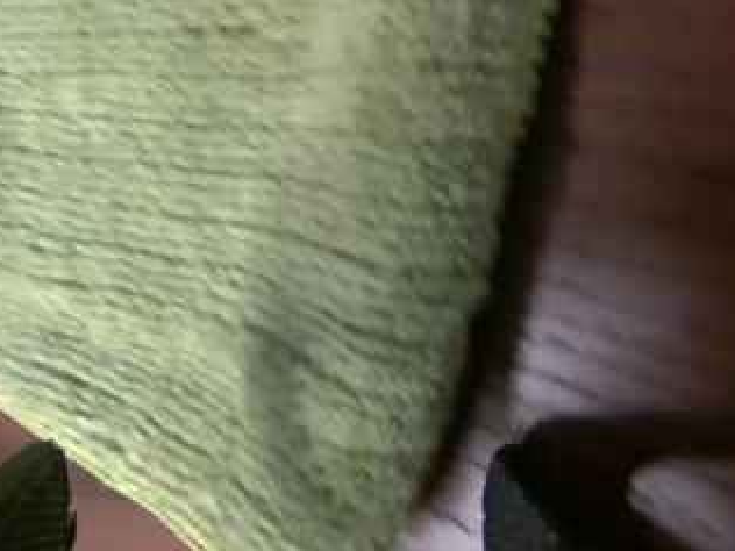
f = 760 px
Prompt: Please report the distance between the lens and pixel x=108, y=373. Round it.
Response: ~13 centimetres.

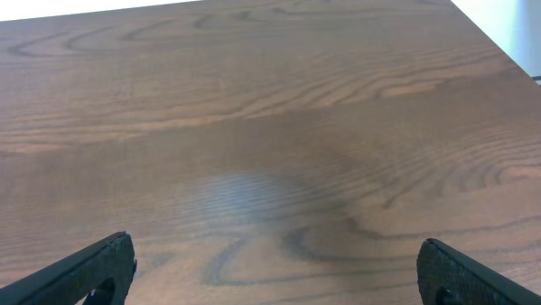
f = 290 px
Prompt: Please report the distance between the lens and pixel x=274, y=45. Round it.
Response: ~54 centimetres.

